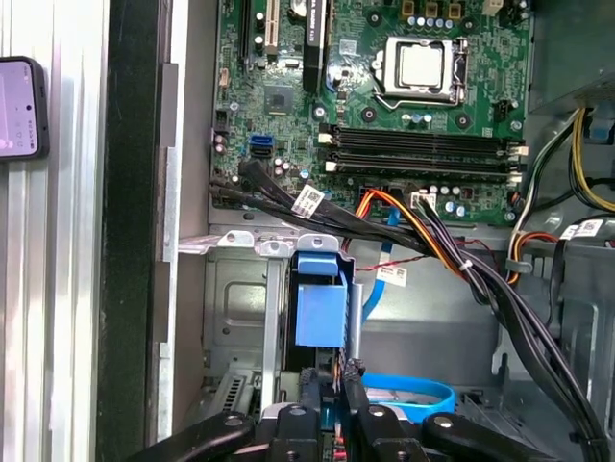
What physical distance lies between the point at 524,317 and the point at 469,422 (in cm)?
14.8

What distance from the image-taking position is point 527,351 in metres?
0.206

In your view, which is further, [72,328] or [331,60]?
[72,328]

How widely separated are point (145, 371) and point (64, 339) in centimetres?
22.6

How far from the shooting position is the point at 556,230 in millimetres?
309

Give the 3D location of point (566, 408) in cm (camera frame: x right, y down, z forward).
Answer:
(13.7, 9.0, 19.8)

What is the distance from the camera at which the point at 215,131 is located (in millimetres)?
286

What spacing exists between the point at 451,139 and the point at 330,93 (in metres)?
0.100

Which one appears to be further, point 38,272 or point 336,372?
point 38,272

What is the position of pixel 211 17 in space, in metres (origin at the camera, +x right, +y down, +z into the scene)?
(-0.069, -0.161, 0.278)

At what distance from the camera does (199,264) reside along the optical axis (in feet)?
0.959

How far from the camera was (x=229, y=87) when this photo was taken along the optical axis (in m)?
0.291

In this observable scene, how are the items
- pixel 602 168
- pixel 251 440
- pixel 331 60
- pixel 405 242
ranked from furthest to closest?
pixel 602 168 > pixel 331 60 > pixel 405 242 > pixel 251 440

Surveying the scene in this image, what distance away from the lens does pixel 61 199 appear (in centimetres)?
31.1

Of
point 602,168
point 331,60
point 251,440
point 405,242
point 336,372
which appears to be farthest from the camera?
point 602,168

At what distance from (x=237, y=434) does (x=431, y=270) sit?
0.256m

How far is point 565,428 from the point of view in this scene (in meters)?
0.245

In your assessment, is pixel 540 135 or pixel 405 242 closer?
pixel 405 242

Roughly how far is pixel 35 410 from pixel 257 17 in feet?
1.208

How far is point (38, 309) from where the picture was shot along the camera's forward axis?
12.39 inches

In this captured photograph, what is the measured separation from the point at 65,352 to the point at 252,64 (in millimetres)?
281

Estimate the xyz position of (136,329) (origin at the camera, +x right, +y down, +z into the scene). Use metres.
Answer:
(-0.064, 0.035, 0.143)

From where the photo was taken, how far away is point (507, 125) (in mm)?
300
